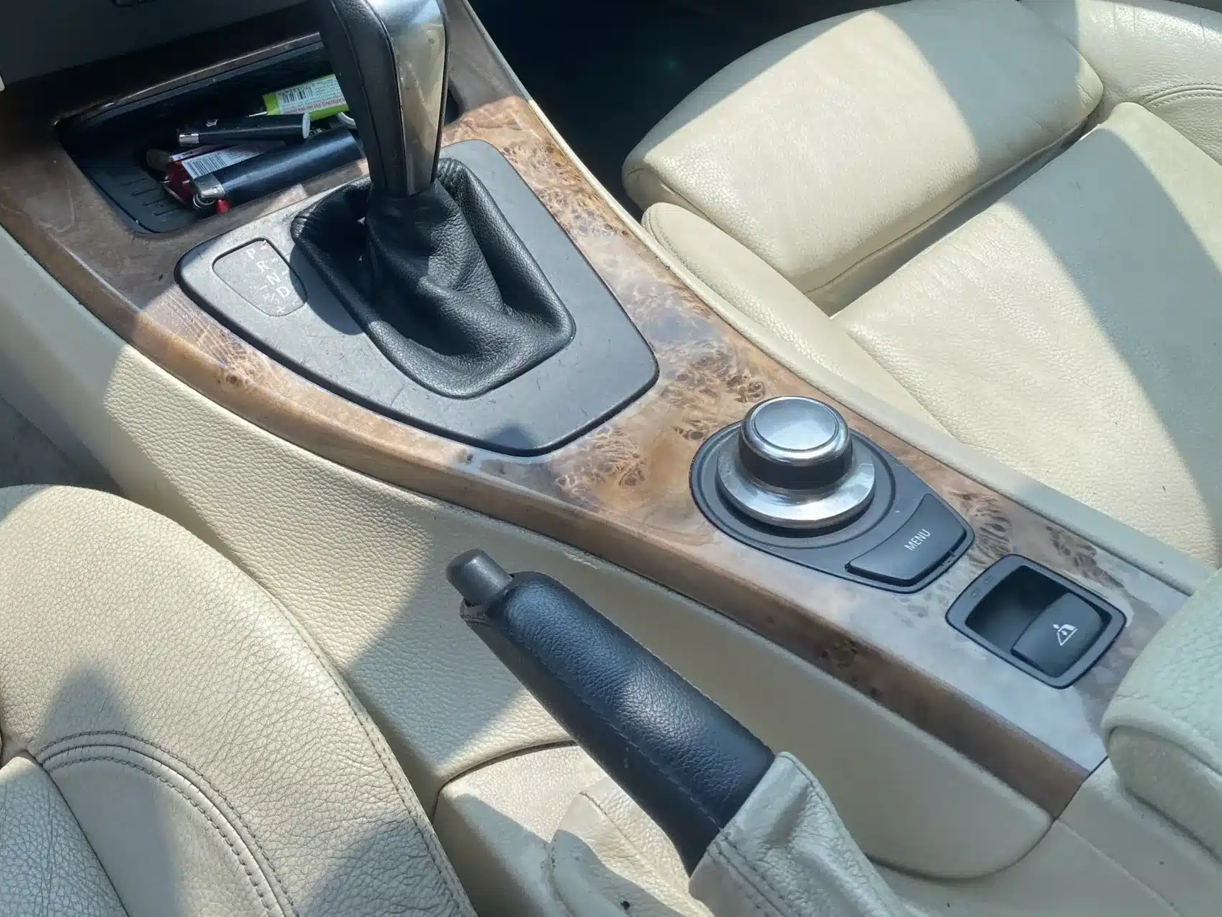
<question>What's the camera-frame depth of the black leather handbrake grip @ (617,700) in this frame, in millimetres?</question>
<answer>I'd estimate 626 mm.</answer>
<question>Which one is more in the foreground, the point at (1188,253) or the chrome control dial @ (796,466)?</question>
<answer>It looks like the chrome control dial @ (796,466) is nearer.</answer>
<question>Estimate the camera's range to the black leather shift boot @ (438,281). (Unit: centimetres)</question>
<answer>About 82.5 cm from the camera.</answer>
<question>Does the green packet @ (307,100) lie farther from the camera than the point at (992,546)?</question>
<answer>yes</answer>
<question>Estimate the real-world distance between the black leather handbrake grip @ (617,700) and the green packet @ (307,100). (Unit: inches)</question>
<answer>I get 15.4 in.</answer>
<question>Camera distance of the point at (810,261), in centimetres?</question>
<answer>It's about 95.3 cm away.</answer>
